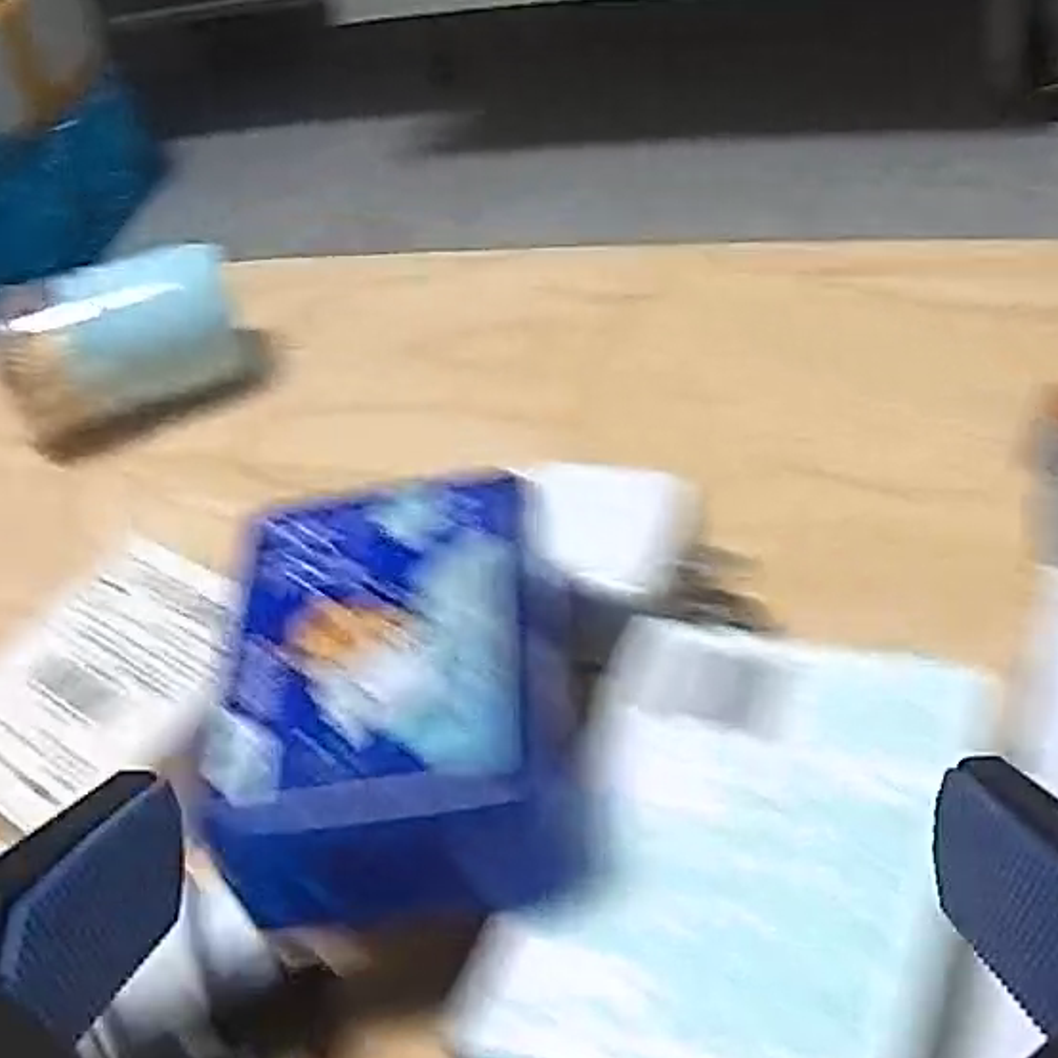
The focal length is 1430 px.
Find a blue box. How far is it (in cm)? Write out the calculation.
Pixel: (380, 757)
Endpoints: (212, 718), (568, 686)
Span in pixels = √((568 - 212)² + (718 - 686)²) = 357 px
True span ≈ 5.8 cm
Distance = focal length × true span / span in pixels = 1430 × 5.8 / 357 = 23.2 cm
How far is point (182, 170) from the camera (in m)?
1.451
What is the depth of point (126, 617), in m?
0.303
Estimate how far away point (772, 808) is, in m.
0.230
